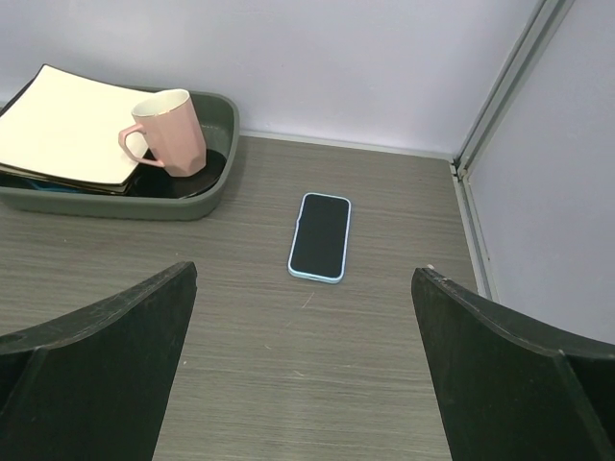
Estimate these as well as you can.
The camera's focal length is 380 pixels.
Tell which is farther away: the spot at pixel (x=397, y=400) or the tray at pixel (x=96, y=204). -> the tray at pixel (x=96, y=204)
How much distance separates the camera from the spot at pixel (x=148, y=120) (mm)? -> 497 mm
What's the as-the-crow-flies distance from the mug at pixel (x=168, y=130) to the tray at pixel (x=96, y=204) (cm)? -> 13.8 cm
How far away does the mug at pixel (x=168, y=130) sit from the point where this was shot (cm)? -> 51.1 cm
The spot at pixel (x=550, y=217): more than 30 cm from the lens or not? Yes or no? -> yes
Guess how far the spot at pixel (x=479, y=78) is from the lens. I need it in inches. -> 23.8 in
